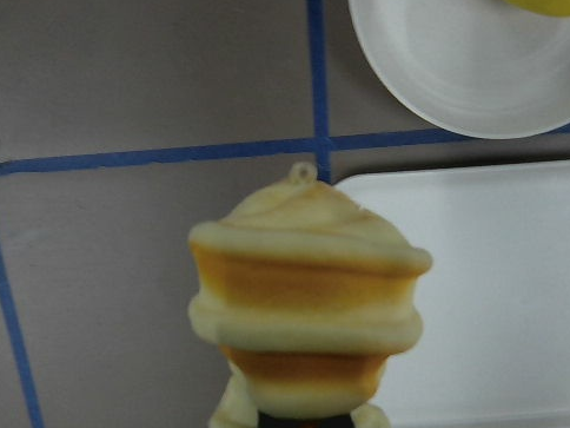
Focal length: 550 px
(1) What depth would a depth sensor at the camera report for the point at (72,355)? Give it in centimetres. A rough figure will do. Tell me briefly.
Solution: 41 cm, roughly.
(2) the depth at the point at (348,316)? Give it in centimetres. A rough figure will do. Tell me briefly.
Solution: Estimated at 12 cm.
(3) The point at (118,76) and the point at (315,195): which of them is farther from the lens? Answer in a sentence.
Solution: I'd go with the point at (118,76).
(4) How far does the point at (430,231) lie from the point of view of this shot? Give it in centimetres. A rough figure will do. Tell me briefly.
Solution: Roughly 40 cm from the viewpoint.
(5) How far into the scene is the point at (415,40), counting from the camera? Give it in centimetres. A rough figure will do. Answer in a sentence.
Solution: The point at (415,40) sits about 35 cm away.
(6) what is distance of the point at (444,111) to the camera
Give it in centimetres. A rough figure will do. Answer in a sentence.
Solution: Its depth is about 36 cm.
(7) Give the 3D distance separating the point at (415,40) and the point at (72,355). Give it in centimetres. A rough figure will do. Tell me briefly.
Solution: Somewhere around 33 cm.
